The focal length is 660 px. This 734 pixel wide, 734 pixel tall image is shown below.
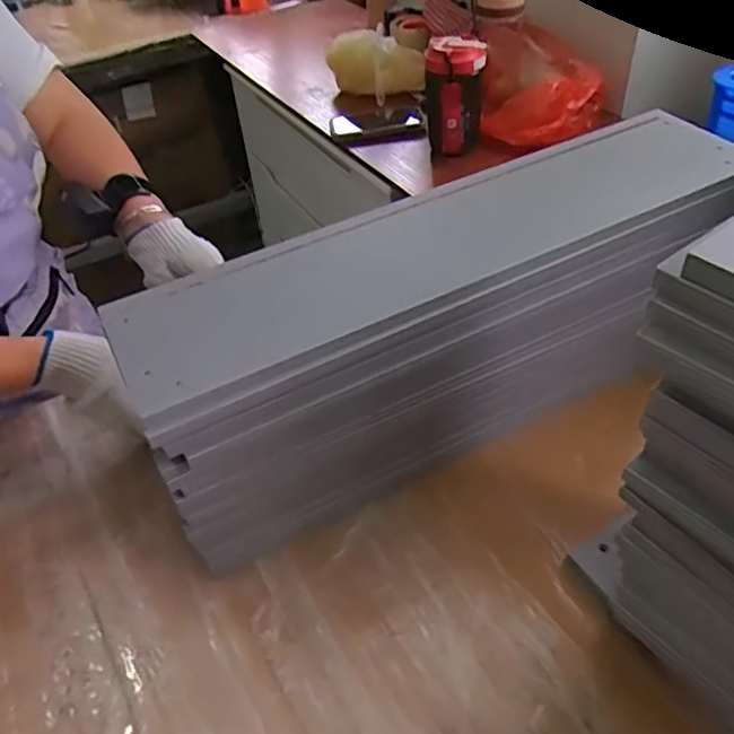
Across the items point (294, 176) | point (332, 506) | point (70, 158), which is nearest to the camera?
point (332, 506)

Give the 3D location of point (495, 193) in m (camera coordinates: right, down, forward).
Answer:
(0.115, -0.155, 0.591)

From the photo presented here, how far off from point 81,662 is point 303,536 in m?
0.202

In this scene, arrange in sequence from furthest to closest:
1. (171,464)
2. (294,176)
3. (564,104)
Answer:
1. (294,176)
2. (564,104)
3. (171,464)

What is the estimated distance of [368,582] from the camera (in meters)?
0.559

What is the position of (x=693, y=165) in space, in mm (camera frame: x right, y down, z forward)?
(291, -179, 587)

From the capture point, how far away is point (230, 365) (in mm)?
517

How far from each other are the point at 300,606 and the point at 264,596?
0.033 metres

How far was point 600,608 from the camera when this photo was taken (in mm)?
526

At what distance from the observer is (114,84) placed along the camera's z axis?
164.6 centimetres

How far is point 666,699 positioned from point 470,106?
790 mm

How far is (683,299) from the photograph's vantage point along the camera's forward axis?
0.997ft

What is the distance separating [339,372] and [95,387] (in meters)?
0.258

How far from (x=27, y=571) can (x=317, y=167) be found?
1190mm

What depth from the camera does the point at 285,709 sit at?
1.613 feet

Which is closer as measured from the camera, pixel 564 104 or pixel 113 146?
pixel 113 146

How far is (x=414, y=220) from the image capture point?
1.881 ft

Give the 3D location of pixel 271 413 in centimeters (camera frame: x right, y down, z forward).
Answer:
(-6.8, 3.3, 47.0)

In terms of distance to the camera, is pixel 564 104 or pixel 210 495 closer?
pixel 210 495

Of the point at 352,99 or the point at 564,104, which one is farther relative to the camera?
the point at 352,99

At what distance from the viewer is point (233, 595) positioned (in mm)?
561

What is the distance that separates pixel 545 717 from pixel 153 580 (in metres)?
0.333

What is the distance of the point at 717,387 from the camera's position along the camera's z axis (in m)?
0.320
